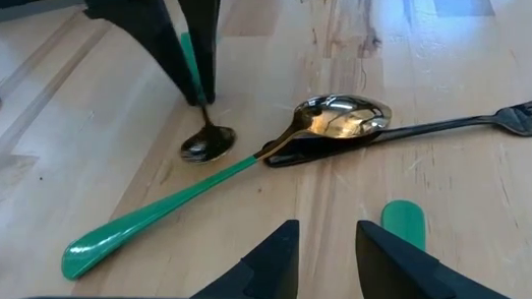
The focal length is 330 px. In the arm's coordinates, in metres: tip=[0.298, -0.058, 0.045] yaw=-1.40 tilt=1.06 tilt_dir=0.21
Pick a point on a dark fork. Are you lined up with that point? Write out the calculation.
Dark fork: at (531, 105)
Where the gripper would land if lowered vertically: (321, 292)
Error right in the image ≈ 0.133 m
Error up in the image ≈ 0.104 m
Image right, in the arm's axes = (cos(yaw), sin(yaw)) = (cos(-1.40), sin(-1.40)) = (0.170, -0.985)
Image up, in the arm's axes = (-sin(yaw), cos(yaw)) = (0.985, 0.170)
Move = error right × image right + error up × image up = 0.133 × (0.170, -0.985) + 0.104 × (0.985, 0.170) = (0.125, -0.113) m
Goal = tip + move = (0.298, -0.058) + (0.125, -0.113) = (0.423, -0.171) m
Distance to move = √(0.125² + (-0.113)²) = 0.169 m
Lined up (within 0.02 m)? 0.169 ≥ 0.02, so no
